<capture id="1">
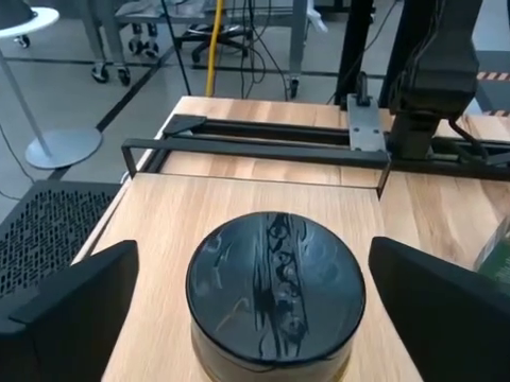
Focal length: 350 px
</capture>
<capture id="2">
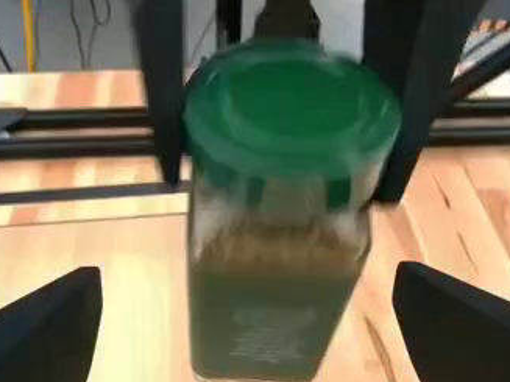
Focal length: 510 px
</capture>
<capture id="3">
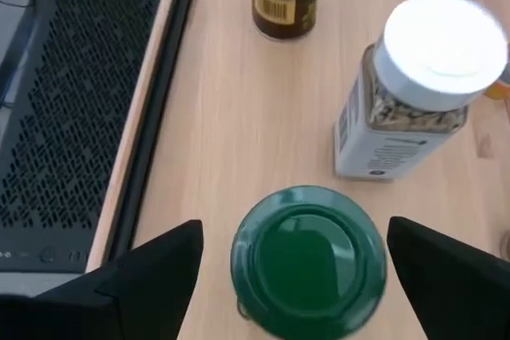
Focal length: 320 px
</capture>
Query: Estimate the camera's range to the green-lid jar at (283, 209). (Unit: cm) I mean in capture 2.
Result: 10.0 centimeters
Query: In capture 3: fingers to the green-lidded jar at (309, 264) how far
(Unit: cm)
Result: 2.2 centimeters
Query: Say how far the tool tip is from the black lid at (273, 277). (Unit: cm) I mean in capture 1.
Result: 2.6 centimeters
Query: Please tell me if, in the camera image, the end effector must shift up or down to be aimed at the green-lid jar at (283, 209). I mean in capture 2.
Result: up
